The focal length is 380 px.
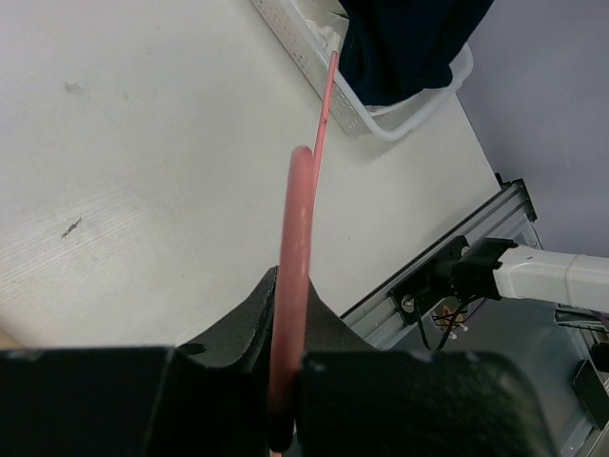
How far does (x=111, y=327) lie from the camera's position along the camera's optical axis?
17.53 inches

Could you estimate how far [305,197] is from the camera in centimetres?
7.9

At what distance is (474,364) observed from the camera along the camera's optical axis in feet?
0.108

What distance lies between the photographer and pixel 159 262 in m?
0.476

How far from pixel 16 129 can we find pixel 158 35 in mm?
216

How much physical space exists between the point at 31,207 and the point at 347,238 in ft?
1.385

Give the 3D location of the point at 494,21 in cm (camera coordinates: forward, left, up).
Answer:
(67.6, -35.1, 38.6)

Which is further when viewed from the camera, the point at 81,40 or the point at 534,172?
the point at 534,172

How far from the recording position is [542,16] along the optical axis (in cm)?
61.7

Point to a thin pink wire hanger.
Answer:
[291, 228]

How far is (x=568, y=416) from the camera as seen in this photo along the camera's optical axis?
77.5 centimetres

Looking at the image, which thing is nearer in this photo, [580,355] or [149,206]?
[149,206]

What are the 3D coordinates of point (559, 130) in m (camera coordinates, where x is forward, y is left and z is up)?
(0.681, -0.472, 0.188)

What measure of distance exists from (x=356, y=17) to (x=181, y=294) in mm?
432

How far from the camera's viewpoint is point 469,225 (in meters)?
0.718

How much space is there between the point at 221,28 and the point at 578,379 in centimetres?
96.8

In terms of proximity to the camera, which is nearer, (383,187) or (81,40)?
(81,40)

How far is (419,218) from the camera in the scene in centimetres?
66.7
